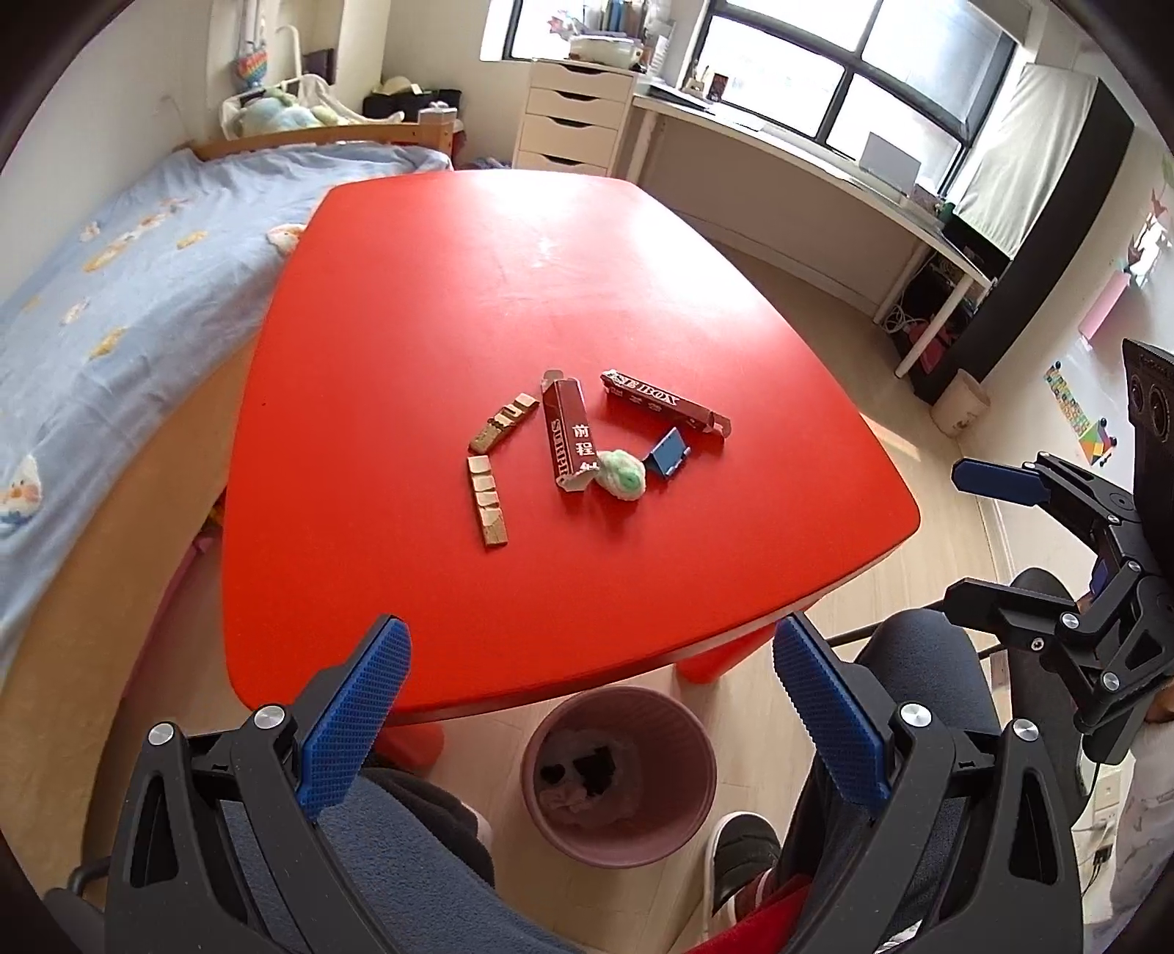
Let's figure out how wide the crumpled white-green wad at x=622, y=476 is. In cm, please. I'd put it at 2.8cm.
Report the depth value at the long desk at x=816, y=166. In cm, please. It's 99.8cm away.
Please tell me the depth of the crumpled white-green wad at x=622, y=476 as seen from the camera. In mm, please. Approximately 253mm.
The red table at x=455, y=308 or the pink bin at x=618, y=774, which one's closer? Going with the red table.
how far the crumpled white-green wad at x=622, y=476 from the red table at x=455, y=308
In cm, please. 21.4cm
